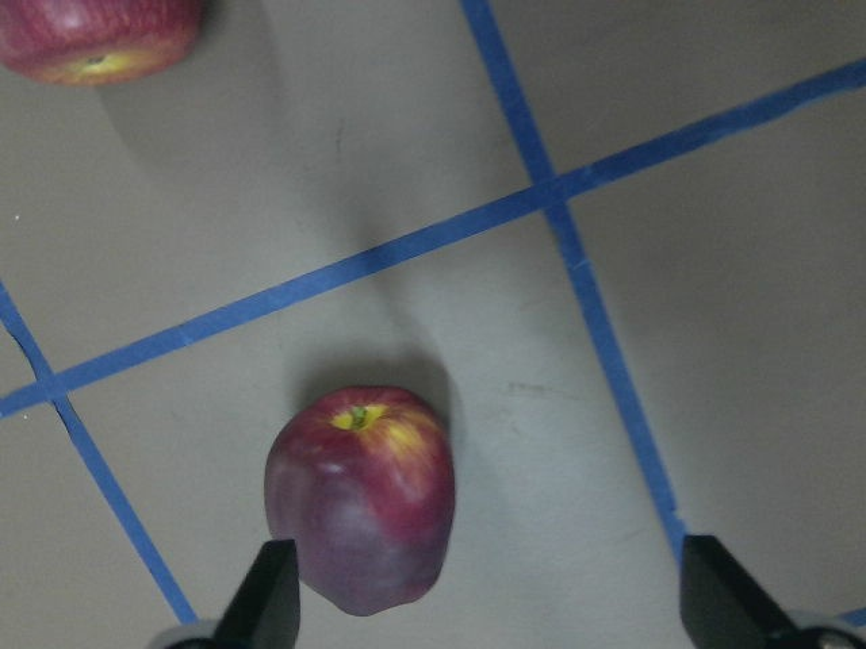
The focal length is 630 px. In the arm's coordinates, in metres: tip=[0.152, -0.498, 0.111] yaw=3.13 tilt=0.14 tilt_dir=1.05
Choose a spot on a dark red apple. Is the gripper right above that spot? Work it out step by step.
Dark red apple: at (359, 472)
Going straight down, the gripper lands at: (484, 402)
Gap right in the image ≈ -0.044 m
Gap up in the image ≈ -0.008 m
Image right, in the arm's axes = (cos(yaw), sin(yaw)) = (cos(3.13), sin(3.13)) = (-1.000, 0.012)
Image up, in the arm's axes = (-sin(yaw), cos(yaw)) = (-0.012, -1.000)
Move = gap right · image right + gap up · image up = -0.044 · (-1.000, 0.012) + (-0.008) · (-0.012, -1.000) = (0.044, 0.007) m
Target = tip + move = (0.152, -0.498) + (0.044, 0.007) = (0.196, -0.491) m
Distance to move = √(0.044² + 0.007²) = 0.045 m
Lined up (within 0.02 m)? 0.045 ≥ 0.02, so no
